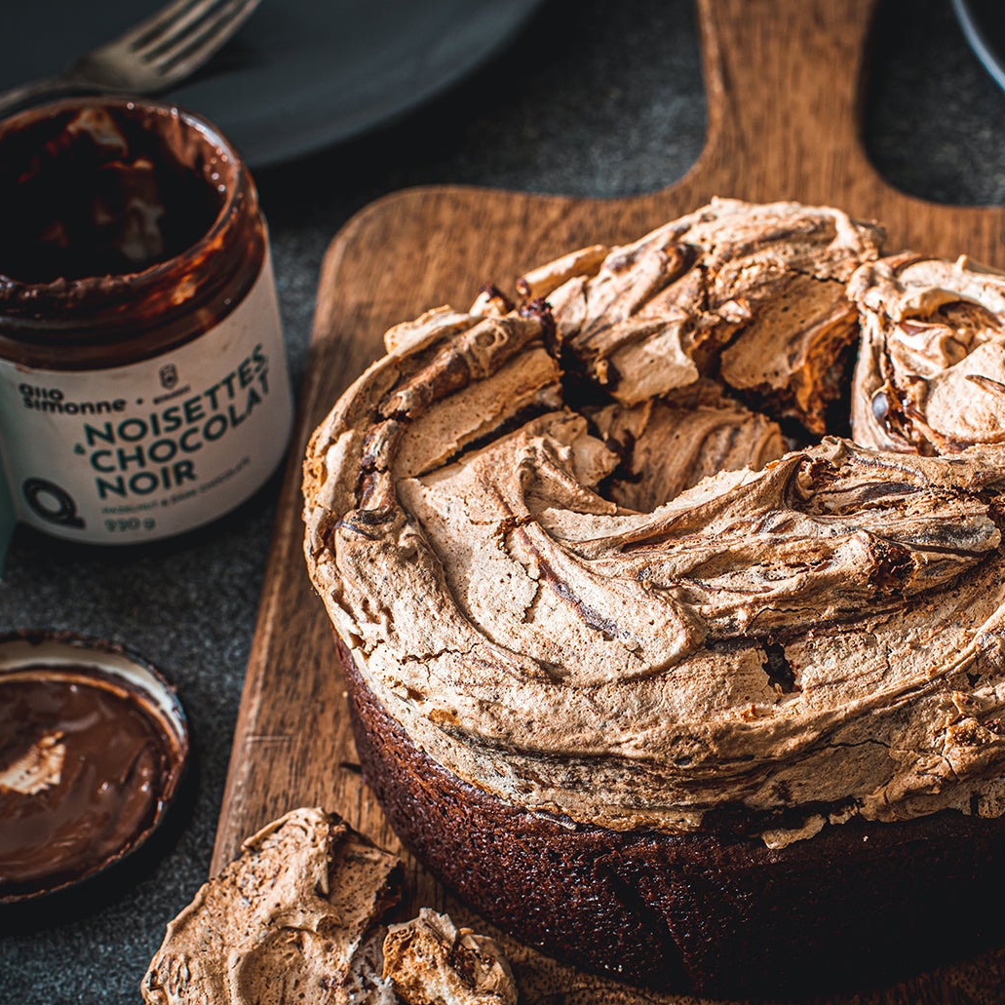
Looking through the camera, the chocolate meringue cake is about 0.503 m away.
Seen from the camera, of the spot at x=68, y=442 and the spot at x=441, y=589 the further one is the spot at x=68, y=442.
The broken meringue piece at pixel x=278, y=960 is at a depth of 0.540 m.
The glass jar of chocolate spread is at a depth of 0.576 m.
From the lens, the spot at x=289, y=828 is about 0.562 m away.
